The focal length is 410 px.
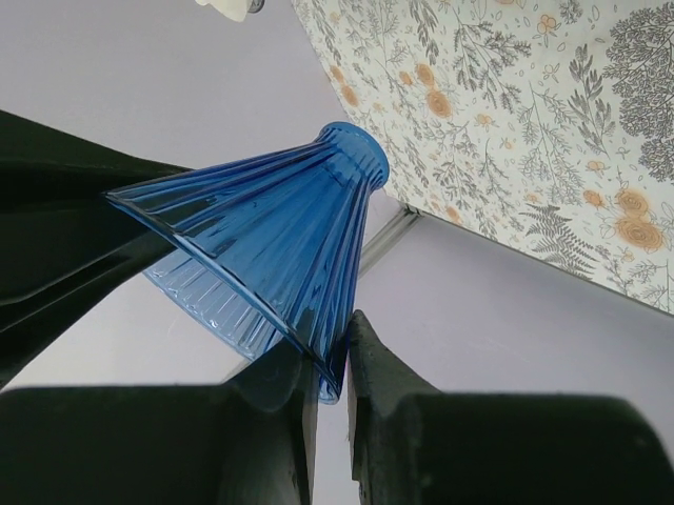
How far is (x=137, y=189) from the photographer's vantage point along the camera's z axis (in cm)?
11.5

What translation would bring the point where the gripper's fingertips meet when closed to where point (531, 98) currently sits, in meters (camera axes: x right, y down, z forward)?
(0.190, -0.173, 0.248)

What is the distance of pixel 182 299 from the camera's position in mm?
172

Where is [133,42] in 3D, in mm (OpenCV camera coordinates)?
(-261, -272, 516)

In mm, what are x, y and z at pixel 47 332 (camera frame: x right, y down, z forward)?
(-92, 24, 129)

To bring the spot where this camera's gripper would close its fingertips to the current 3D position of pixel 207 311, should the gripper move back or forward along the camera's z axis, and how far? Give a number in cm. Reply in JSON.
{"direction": "forward", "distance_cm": 2.3}

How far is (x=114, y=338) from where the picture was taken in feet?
1.98

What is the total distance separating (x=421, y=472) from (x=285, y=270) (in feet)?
0.27

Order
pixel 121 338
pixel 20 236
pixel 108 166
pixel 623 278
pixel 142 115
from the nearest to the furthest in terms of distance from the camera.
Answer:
1. pixel 20 236
2. pixel 108 166
3. pixel 623 278
4. pixel 142 115
5. pixel 121 338

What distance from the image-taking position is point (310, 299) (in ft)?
0.38

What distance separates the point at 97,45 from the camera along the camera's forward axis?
1.632 feet

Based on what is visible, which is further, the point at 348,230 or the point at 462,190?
the point at 462,190

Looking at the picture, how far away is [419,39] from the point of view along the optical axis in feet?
1.49

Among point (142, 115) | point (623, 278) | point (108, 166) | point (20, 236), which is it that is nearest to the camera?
point (20, 236)

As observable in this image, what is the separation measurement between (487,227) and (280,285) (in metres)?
0.58

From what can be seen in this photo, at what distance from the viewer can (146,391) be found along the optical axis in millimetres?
33

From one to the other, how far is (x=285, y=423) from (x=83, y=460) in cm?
3.1

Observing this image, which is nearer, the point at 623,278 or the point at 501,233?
the point at 623,278

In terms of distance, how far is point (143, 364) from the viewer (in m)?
0.65

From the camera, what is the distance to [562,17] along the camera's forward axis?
319 mm

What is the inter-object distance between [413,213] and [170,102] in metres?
0.51

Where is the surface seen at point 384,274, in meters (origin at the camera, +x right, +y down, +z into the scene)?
(0.092, 0.035, 0.821)

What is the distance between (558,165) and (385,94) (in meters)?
0.26

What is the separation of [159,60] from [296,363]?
1.900 ft

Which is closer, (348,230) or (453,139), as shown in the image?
(348,230)

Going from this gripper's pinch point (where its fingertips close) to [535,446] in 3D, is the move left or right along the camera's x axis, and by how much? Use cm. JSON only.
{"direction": "right", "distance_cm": 1.7}

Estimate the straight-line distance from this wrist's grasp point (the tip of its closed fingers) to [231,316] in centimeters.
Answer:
4.7
